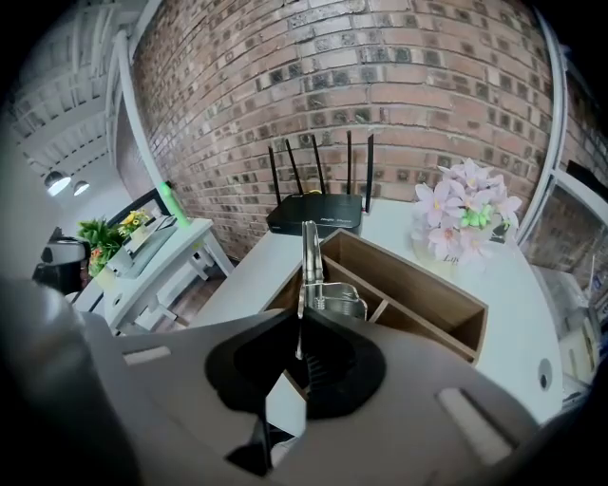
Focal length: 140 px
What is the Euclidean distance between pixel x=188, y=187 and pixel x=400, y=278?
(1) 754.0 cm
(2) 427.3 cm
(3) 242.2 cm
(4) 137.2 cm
4

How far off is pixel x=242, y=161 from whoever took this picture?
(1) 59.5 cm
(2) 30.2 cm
1

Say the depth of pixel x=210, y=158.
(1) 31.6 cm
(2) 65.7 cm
2

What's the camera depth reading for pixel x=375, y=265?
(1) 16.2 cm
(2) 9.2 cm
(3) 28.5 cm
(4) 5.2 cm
1

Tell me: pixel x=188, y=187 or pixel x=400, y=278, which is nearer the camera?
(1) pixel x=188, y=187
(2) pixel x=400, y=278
2

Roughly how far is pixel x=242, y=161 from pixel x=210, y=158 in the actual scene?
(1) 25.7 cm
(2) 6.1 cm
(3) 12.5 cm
1

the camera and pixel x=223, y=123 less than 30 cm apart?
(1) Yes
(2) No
2

